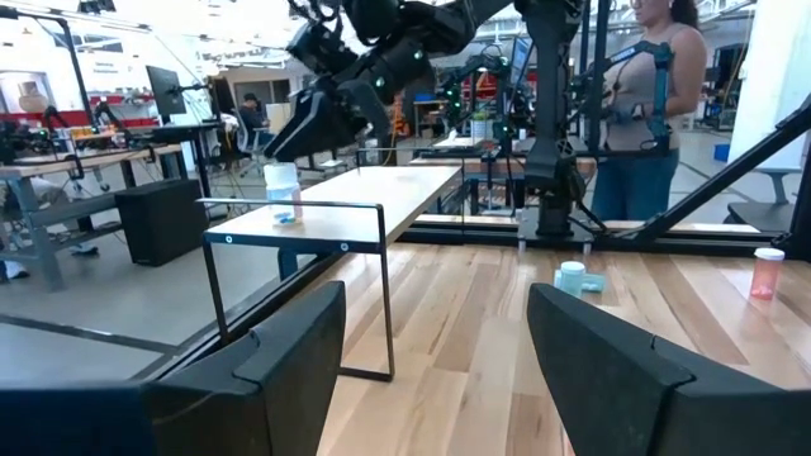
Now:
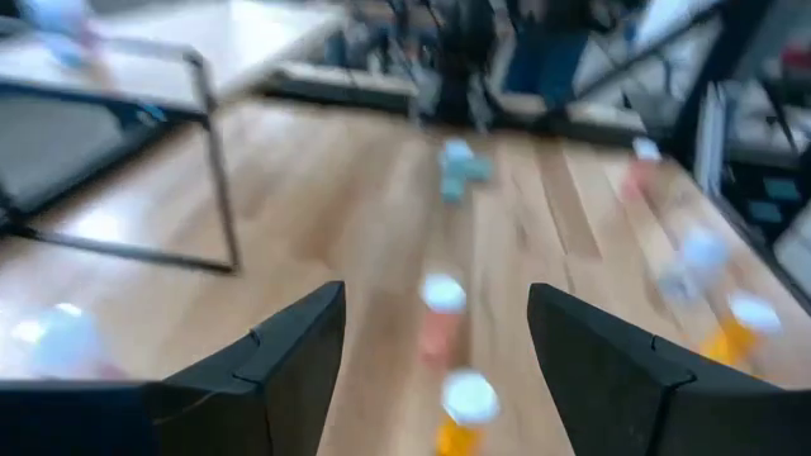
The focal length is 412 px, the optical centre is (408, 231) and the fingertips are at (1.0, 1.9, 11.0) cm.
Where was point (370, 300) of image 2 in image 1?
[511, 402]
